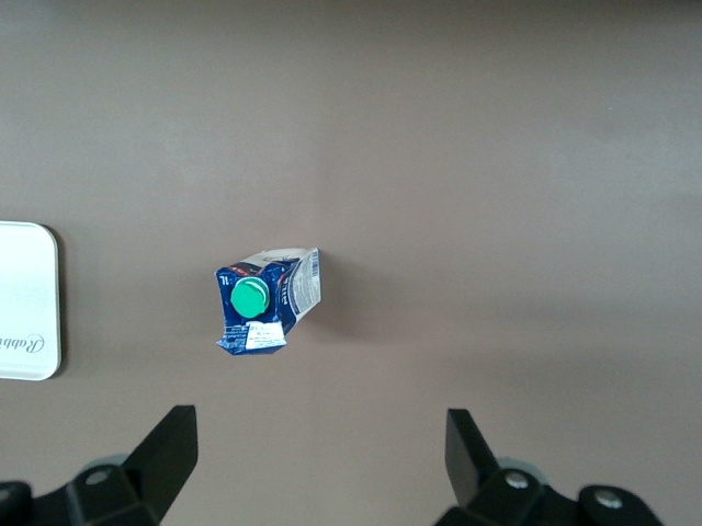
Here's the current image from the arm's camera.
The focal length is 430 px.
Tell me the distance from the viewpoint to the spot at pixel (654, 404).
Around 54.7 centimeters.
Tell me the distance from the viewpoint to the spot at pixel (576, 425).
Around 55.7 centimeters.
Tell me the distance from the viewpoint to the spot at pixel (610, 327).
Around 53.9 centimeters.
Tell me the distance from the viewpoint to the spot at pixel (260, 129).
Around 53.7 centimeters.
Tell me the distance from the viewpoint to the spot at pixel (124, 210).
Around 56.1 centimeters.
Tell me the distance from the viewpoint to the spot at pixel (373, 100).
Around 52.4 centimeters.
